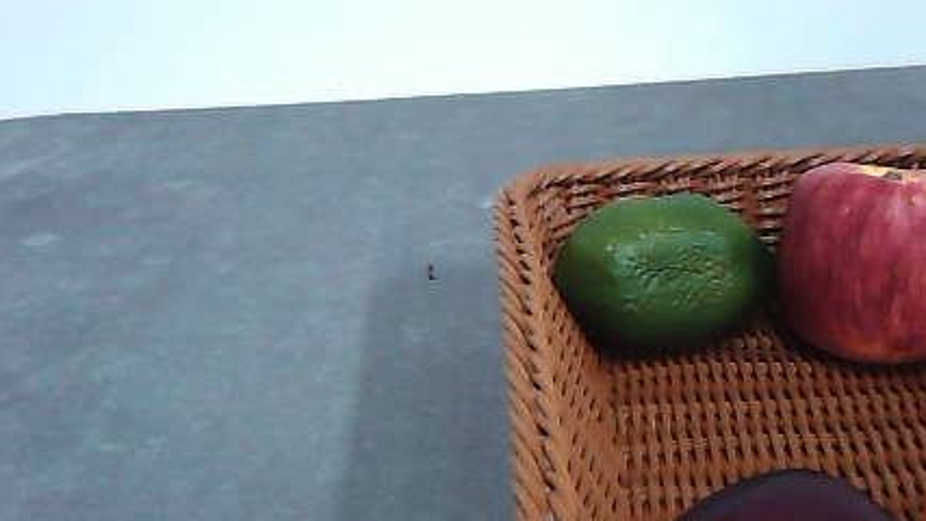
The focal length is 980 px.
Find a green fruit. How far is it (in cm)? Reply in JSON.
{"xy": [666, 270], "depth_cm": 35.3}
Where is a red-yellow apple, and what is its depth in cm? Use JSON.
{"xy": [883, 248], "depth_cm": 32.9}
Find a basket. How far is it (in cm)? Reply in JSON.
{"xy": [619, 439], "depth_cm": 33.6}
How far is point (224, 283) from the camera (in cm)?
48.2
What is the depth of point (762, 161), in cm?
41.2
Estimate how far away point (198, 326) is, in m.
0.445
